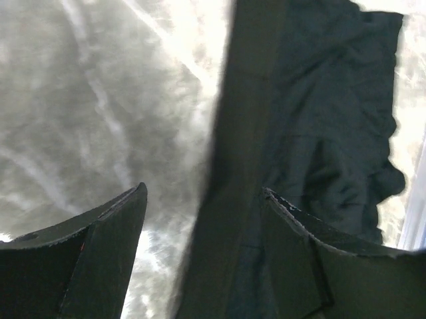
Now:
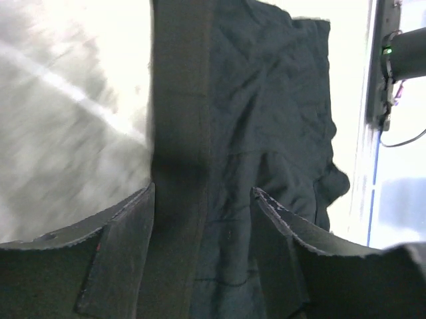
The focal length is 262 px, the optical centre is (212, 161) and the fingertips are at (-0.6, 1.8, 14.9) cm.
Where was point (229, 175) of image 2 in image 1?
[282, 154]
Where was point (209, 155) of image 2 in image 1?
[264, 133]
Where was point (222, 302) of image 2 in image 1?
[263, 268]
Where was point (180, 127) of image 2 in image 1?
[242, 106]
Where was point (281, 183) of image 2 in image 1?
[333, 171]
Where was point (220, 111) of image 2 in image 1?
[281, 94]
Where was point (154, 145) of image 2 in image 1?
[217, 121]
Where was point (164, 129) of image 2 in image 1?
[228, 106]
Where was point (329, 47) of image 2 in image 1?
[398, 42]
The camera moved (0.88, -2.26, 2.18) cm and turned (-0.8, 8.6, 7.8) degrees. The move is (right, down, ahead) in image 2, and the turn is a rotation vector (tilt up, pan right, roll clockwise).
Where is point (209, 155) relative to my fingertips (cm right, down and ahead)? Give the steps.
Same point in image 1: (264, 133)
Lens distortion: small
Corrected for the turn = (264, 133) rotated by (0.8, -8.6, -7.8) degrees = (220, 126)
Parallax in y = 126 - 155 = -29 px
Pixels from centre = 126 - 161 = -35 px
Depth = (focal length * move down - pixels from centre * move ahead) / parallax = (262 * (-2.26) - (-35) * 2.18) / (-29) = (-592.12 - (-76.3)) / (-29) = -515.82 / (-29) = 17.8 cm
Right of the camera = (x - centre x) * depth / focal length = (209 - 212) * 17.8 / 262 = -0.2 cm
Down from the camera = (y - centre y) * depth / focal length = (155 - 161) * 17.8 / 262 = -0.4 cm
From the fingertips = (right, down, depth) - fingertips = (-0.2, -0.4, 17.8) - (-0.6, 1.8, 14.9) = (0.4, -2.2, 2.9) cm
Would closing now pinch that exact spot? no
